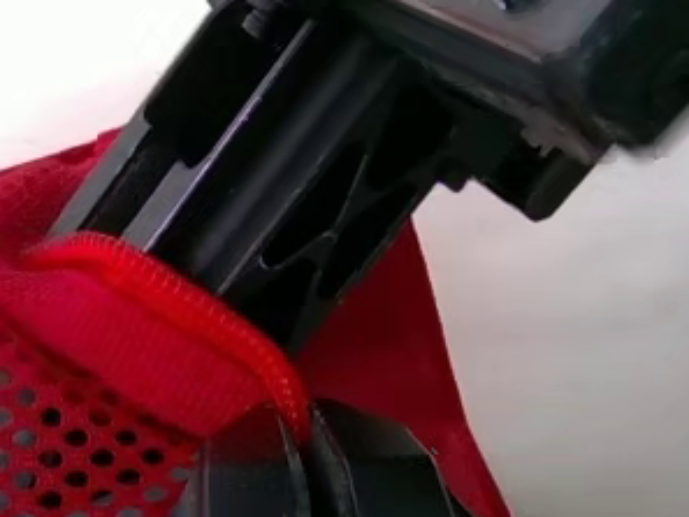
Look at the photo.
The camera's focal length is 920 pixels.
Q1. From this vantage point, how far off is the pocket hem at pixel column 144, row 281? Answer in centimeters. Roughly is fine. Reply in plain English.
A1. 10 cm from the camera.

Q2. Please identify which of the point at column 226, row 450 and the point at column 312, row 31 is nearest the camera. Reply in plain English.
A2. It's the point at column 226, row 450.

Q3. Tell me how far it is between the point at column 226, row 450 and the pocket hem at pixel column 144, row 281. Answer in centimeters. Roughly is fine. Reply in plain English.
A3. ~3 cm

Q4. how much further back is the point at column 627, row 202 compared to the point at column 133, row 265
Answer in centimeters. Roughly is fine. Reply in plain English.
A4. The gap is 12 cm.

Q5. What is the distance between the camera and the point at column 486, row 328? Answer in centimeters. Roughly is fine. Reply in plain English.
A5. 19 cm or so.

